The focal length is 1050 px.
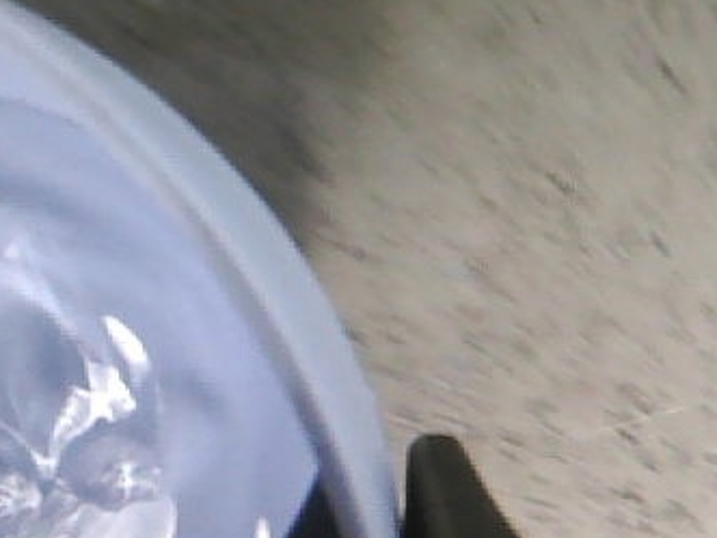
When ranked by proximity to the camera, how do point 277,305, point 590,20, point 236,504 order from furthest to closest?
point 590,20
point 236,504
point 277,305

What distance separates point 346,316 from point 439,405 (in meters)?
0.024

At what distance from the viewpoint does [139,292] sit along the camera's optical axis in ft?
0.488

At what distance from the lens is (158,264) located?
145mm

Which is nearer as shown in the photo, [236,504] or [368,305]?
[236,504]

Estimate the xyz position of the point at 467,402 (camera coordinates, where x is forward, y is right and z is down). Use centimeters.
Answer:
(19.4, 2.0, 2.5)

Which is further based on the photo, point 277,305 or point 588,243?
point 588,243

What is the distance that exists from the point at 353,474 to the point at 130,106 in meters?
0.053

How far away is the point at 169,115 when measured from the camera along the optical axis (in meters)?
0.185

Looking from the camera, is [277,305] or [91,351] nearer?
[277,305]

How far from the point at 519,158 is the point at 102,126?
83mm

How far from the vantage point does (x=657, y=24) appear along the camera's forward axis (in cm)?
18.1

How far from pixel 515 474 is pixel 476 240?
0.142 ft

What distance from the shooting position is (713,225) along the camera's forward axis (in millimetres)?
184

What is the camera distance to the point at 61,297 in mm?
152

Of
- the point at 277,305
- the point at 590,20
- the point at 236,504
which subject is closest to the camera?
the point at 277,305

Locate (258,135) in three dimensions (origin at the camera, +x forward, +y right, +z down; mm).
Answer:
(194, -18, -25)

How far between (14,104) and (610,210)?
0.102m

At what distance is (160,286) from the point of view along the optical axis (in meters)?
0.147

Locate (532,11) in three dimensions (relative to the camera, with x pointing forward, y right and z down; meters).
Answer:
(0.184, 0.031, -0.045)

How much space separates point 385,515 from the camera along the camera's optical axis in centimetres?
9.8

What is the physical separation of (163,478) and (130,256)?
3.4 cm

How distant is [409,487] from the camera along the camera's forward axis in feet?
0.337
